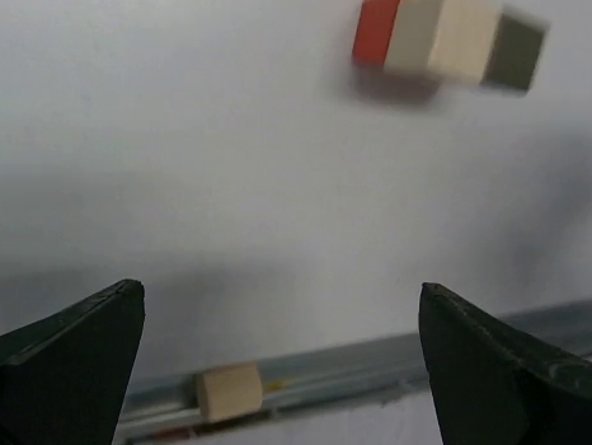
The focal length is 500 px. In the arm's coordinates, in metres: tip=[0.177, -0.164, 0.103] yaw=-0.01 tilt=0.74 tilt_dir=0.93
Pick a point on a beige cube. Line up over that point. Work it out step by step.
Beige cube: at (228, 390)
Spot straight below the gripper: (190, 217)
Offset right in the image ~ 0.012 m
Offset up in the image ~ -0.093 m
Image right, in the arm's axes = (cos(yaw), sin(yaw)) = (cos(-0.01), sin(-0.01)) = (1.000, -0.010)
Image up, in the arm's axes = (-sin(yaw), cos(yaw)) = (0.010, 1.000)
Move = offset right * image right + offset up * image up = 0.012 * (1.000, -0.010) + (-0.093) * (0.010, 1.000) = (0.011, -0.093) m
Target = tip + move = (0.177, -0.164) + (0.011, -0.093) = (0.188, -0.257) m
Distance to move = sqrt(0.011**2 + (-0.093)**2) = 0.094 m
Lined up before moving (within 0.02 m)? 0.094 >= 0.02, so no
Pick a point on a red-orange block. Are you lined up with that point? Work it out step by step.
Red-orange block: at (380, 5)
Spot straight below the gripper: (190, 217)
Offset right in the image ~ 0.086 m
Offset up in the image ~ 0.092 m
Image right, in the arm's axes = (cos(yaw), sin(yaw)) = (cos(-0.01), sin(-0.01)) = (1.000, -0.010)
Image up, in the arm's axes = (-sin(yaw), cos(yaw)) = (0.010, 1.000)
Move = offset right * image right + offset up * image up = 0.086 * (1.000, -0.010) + 0.092 * (0.010, 1.000) = (0.087, 0.091) m
Target = tip + move = (0.177, -0.164) + (0.087, 0.091) = (0.264, -0.073) m
Distance to move = sqrt(0.087**2 + 0.091**2) = 0.126 m
Lined up (within 0.02 m)? 0.126 >= 0.02, so no
